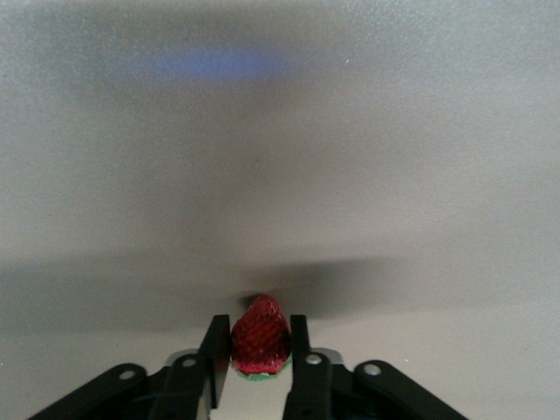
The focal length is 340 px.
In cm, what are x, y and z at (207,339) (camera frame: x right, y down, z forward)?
(-3.0, 5.2, 13.6)

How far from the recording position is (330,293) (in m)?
0.163

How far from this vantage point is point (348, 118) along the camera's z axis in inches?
4.75

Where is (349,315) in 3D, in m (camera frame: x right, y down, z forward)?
(0.034, 0.052, 0.170)

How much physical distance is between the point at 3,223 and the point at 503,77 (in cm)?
20.1

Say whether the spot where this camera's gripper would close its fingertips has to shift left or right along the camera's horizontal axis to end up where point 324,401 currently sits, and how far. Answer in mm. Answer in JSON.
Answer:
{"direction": "right", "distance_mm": 22}

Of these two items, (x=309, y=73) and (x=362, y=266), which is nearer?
(x=309, y=73)

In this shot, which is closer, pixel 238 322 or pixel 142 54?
pixel 142 54

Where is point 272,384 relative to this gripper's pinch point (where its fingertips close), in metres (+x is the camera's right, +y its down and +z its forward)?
(0.005, 0.042, 0.034)

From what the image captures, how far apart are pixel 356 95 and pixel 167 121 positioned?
6.7cm

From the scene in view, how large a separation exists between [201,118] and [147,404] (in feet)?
0.313

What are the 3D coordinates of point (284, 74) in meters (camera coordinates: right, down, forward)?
(0.001, -0.046, 0.113)

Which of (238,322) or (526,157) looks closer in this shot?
(526,157)

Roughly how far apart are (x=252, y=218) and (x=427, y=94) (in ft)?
0.262

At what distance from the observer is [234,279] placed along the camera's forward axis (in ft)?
0.518

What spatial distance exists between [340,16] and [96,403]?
13.6 cm

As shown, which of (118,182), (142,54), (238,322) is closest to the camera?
(142,54)

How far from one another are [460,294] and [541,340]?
0.207 feet

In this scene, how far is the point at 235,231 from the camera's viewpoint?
5.68 inches

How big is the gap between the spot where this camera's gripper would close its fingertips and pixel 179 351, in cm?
5.1

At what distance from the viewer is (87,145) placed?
12.5 cm

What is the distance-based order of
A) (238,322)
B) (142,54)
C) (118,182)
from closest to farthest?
1. (142,54)
2. (118,182)
3. (238,322)

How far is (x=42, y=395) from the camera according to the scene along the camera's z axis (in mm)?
202

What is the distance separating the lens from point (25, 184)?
0.132 m

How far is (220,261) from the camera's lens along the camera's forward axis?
152 millimetres

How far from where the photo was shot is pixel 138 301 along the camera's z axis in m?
0.164

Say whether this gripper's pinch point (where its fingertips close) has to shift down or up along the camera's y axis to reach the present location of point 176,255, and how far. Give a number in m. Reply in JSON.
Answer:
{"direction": "up", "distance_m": 0.040}
